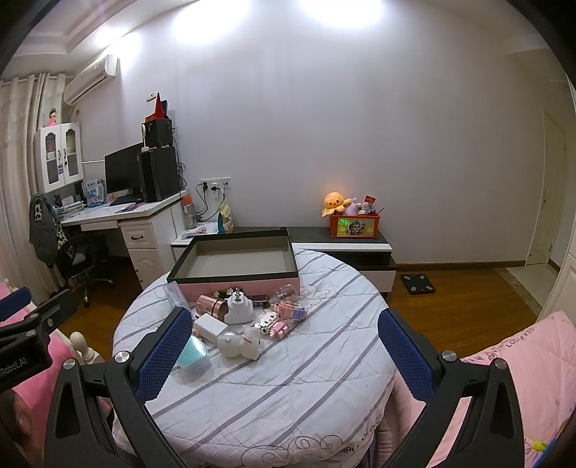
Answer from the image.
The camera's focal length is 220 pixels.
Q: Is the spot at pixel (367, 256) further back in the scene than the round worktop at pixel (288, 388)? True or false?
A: true
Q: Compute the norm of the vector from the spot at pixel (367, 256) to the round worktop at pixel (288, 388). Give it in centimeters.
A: around 122.8 centimeters
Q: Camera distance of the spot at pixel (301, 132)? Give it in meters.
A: around 1.396 meters
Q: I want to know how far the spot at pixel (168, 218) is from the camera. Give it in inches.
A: around 54.5 inches
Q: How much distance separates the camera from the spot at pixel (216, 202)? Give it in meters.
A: around 1.653 meters
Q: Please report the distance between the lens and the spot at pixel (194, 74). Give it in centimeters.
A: around 122.9 centimeters
